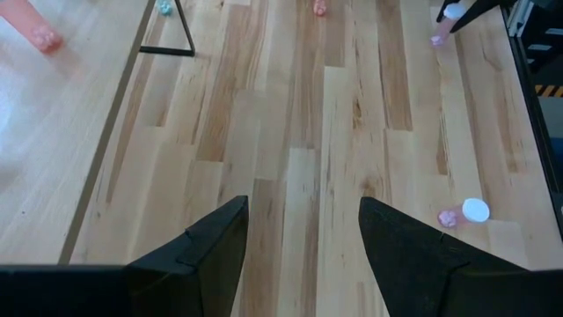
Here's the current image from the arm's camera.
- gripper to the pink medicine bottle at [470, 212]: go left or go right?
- Right
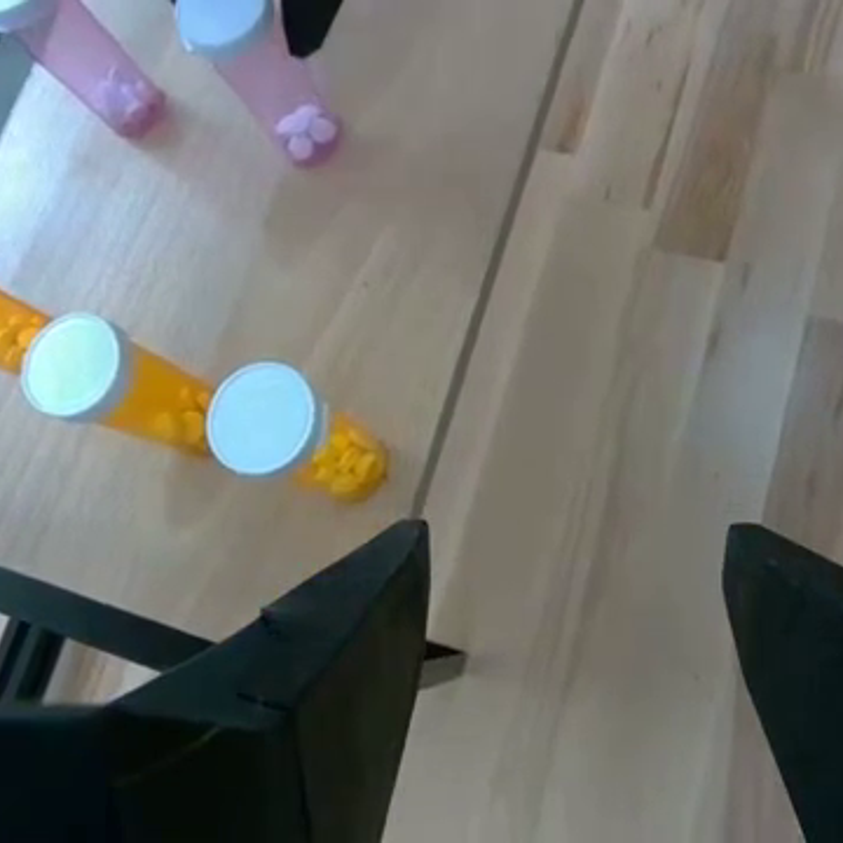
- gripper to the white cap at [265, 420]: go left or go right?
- Left
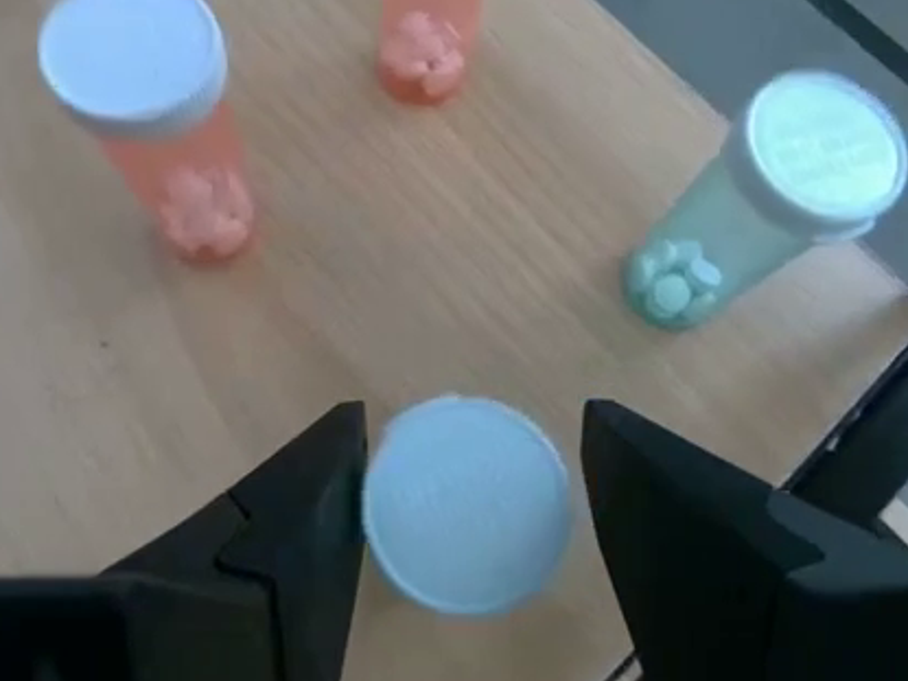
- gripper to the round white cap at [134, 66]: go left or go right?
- Left
